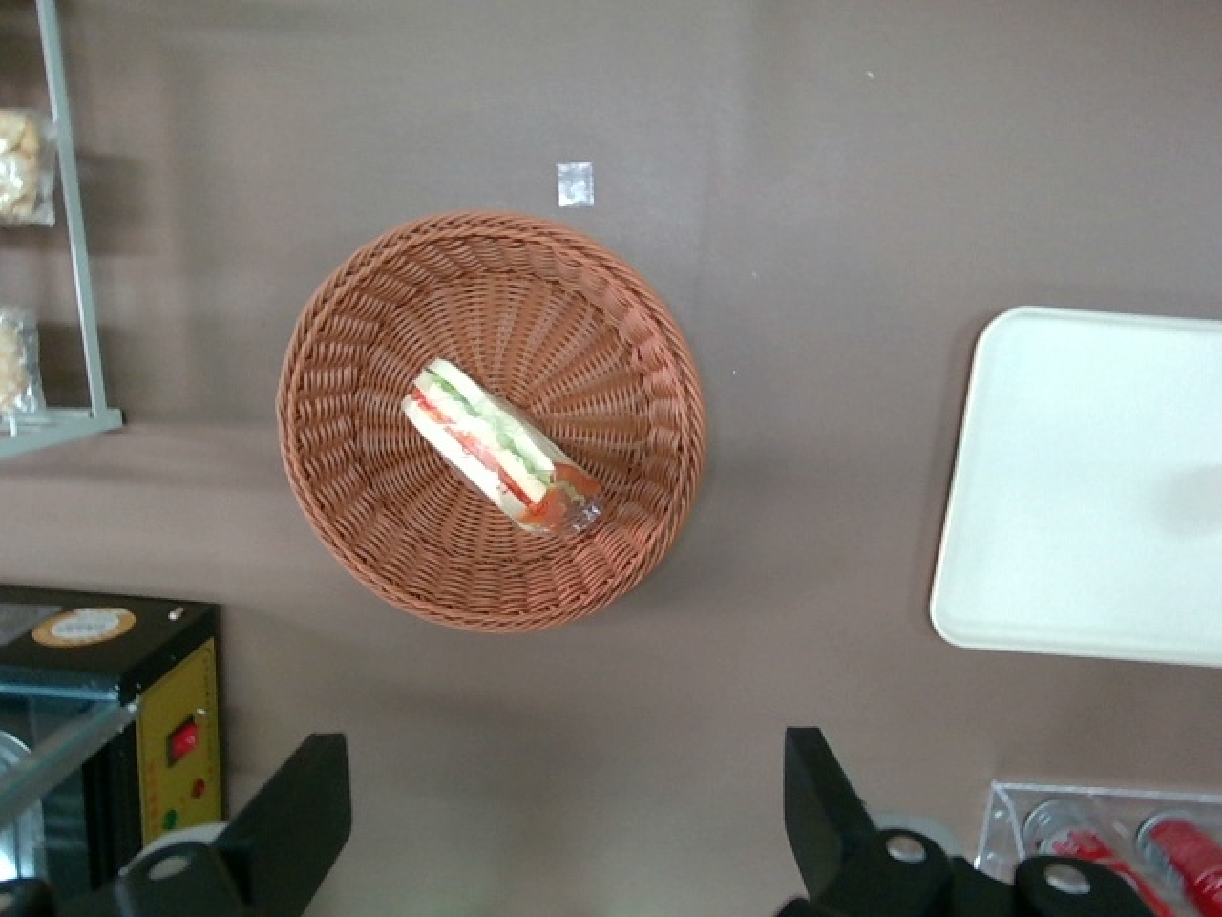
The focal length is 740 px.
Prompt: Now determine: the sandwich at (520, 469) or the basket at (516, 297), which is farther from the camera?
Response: basket

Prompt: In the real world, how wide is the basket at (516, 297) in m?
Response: 0.292

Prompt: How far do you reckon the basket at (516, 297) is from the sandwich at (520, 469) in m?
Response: 0.145

